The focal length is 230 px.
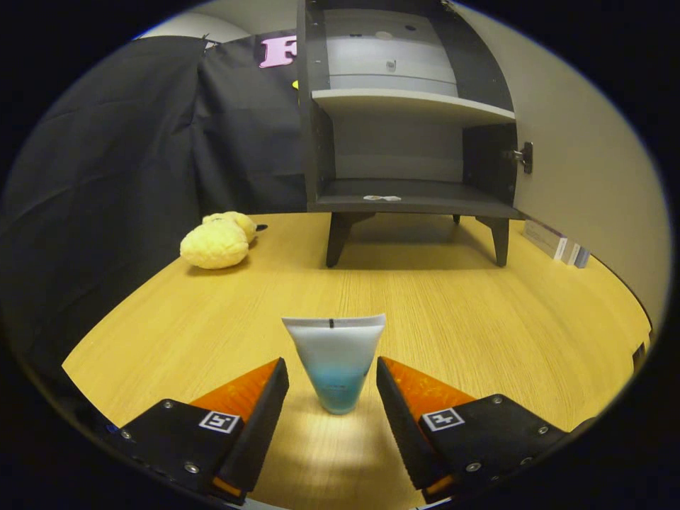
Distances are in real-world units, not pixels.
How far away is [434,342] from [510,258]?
0.309m

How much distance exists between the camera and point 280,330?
0.246 meters

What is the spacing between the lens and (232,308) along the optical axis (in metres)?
0.284

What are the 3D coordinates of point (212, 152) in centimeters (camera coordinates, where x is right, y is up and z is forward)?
(-50.6, 47.7, 74.1)

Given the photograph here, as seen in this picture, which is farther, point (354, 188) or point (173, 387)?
point (354, 188)

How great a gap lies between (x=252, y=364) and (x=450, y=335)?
0.213 m

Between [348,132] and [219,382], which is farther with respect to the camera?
[348,132]

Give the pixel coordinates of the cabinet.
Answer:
(407, 142)

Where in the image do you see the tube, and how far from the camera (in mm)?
(335, 361), 110 mm

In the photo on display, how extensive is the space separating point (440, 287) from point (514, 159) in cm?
27.0

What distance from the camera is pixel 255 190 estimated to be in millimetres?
808

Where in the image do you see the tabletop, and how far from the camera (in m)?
(457, 319), 0.242 m

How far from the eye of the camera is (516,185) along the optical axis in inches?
10.79

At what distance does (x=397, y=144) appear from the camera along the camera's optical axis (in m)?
0.480

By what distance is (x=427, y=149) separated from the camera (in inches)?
18.78

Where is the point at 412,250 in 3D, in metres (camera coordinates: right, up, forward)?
(0.135, 0.011, 0.419)

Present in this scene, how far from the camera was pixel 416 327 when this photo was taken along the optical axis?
0.238 meters

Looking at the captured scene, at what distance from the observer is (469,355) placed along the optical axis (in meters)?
0.189

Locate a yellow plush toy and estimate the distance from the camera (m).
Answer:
(217,241), 0.352 m

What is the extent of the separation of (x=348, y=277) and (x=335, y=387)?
9.13 inches

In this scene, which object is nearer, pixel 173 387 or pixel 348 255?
pixel 173 387
